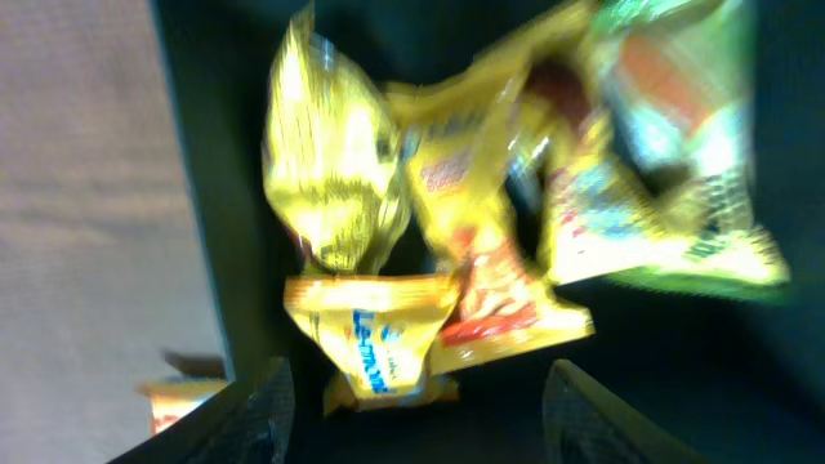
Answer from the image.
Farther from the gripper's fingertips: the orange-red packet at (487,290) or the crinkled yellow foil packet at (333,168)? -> the crinkled yellow foil packet
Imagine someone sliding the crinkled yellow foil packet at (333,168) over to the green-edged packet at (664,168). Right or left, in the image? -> right
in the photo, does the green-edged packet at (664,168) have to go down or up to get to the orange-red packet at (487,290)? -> down
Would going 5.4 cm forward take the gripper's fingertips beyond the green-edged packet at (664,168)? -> no
